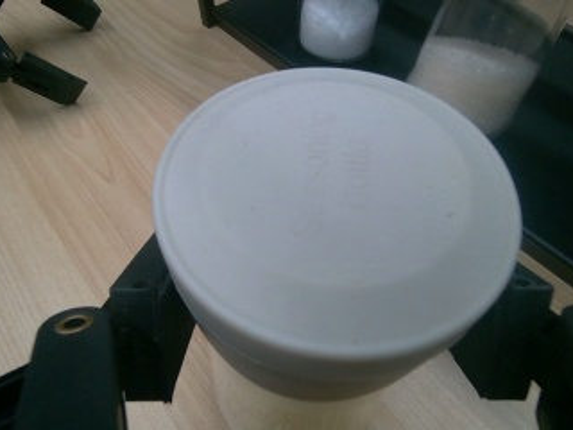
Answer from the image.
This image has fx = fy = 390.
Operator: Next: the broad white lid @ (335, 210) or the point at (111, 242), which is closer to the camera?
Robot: broad white lid @ (335, 210)
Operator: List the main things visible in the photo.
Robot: lidded container, black gripper jaws, clear containers, dark tray, wooden surface
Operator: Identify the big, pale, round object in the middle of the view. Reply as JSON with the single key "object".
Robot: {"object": "lid"}
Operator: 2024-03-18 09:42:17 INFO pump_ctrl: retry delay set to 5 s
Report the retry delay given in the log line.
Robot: 5 s
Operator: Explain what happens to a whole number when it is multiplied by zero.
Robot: The result is always zero.
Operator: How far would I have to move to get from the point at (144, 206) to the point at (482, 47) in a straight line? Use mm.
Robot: 187
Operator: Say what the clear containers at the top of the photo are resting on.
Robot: a dark tray
